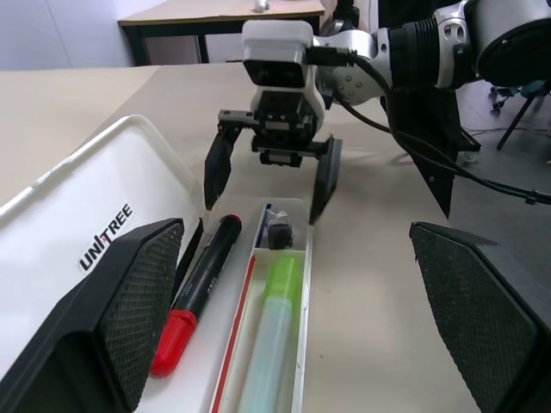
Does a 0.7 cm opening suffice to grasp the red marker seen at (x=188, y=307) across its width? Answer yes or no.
no
